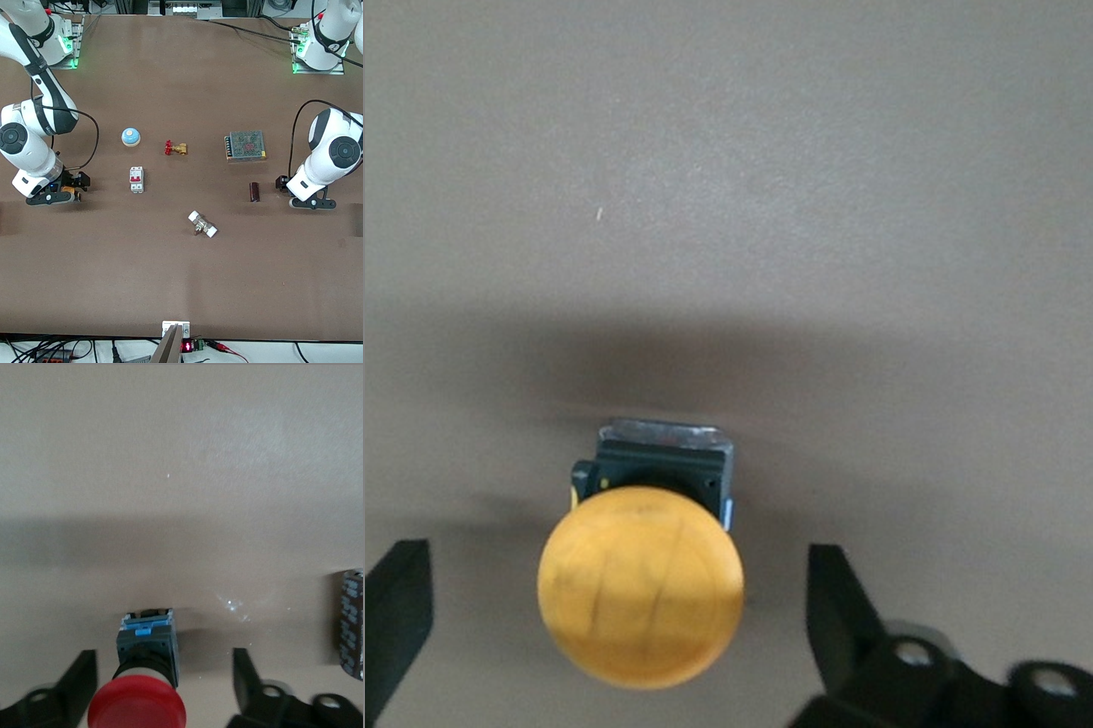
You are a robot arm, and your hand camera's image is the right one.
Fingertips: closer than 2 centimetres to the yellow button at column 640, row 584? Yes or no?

no

